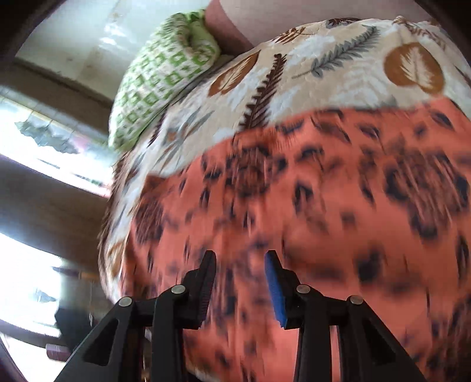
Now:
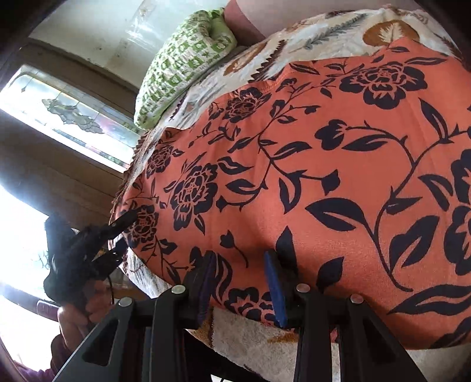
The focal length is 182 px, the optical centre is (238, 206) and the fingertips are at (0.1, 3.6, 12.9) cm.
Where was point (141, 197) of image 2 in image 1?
[138, 275]
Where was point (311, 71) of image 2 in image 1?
[339, 134]
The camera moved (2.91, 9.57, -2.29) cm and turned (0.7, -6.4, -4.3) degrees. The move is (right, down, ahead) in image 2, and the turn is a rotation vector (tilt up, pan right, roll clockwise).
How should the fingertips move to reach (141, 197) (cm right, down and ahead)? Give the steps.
In image 1: (138, 275)
Lens distortion: too large to triangulate
Depth by eye ≈ 25.8 cm
Right of the camera ≈ -15.3 cm
Down from the camera ≈ -1.5 cm
From the fingertips = (right, down, depth) - fingertips = (-15.3, -1.5, 25.8) - (0.1, 3.6, 12.9) = (-15.4, -5.1, 12.9) cm
Between the fingers? no
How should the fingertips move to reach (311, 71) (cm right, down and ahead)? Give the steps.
In image 1: (339, 134)
Lens distortion: too large to triangulate
Depth by eye ≈ 14.9 cm
Right of the camera ≈ 8.2 cm
Down from the camera ≈ -15.3 cm
From the fingertips = (right, down, depth) - fingertips = (8.2, -15.3, 14.9) - (0.1, 3.6, 12.9) = (8.1, -18.9, 2.0) cm
Between the fingers? no
